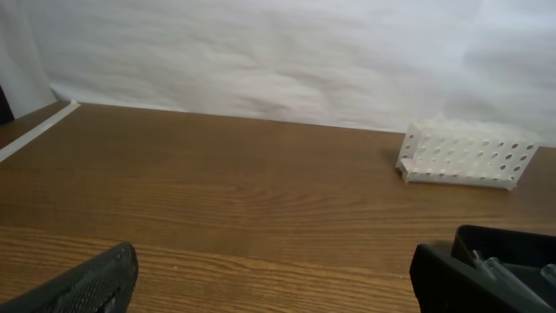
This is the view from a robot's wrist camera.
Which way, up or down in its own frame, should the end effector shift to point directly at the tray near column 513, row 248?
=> Down.
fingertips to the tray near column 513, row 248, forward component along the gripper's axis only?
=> 186 millimetres.
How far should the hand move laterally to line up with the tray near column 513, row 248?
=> Right by 265 millimetres.
